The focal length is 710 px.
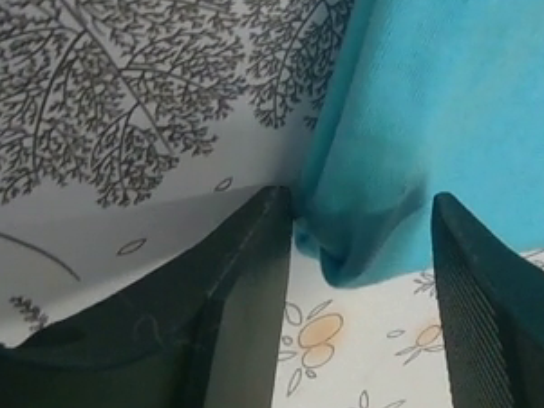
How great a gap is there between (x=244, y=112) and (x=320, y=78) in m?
0.017

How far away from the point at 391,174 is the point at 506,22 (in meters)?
0.039

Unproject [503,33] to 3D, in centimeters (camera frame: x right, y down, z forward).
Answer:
(4.7, -3.4, 13.7)

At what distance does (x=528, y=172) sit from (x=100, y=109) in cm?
10.4

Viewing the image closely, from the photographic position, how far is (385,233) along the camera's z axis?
156mm

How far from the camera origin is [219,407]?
8.8cm

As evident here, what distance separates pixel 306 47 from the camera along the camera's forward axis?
133 millimetres

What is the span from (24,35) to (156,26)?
0.066 feet

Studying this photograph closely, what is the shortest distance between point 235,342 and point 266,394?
3.5cm

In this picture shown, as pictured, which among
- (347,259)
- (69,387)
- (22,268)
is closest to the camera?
(69,387)

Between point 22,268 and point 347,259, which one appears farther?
point 347,259

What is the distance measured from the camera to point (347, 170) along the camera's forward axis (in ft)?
0.470

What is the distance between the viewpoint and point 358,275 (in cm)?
16.1

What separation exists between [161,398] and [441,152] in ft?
0.334

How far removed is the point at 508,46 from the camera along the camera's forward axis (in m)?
0.140

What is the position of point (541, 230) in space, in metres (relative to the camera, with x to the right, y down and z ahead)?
(0.073, 0.007, 0.187)

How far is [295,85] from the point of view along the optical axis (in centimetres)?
13.7

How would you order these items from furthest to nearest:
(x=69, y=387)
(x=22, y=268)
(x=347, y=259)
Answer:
(x=347, y=259), (x=22, y=268), (x=69, y=387)

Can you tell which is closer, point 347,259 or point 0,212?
point 0,212

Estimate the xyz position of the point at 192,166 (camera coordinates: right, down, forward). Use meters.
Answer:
(-0.015, -0.007, 0.139)

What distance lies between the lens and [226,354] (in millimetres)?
90

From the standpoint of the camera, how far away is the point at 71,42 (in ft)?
0.374

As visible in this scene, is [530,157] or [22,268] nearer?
[22,268]
